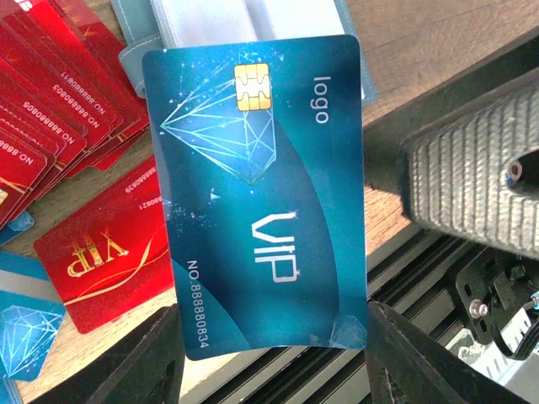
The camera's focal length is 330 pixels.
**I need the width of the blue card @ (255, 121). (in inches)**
2.1 inches

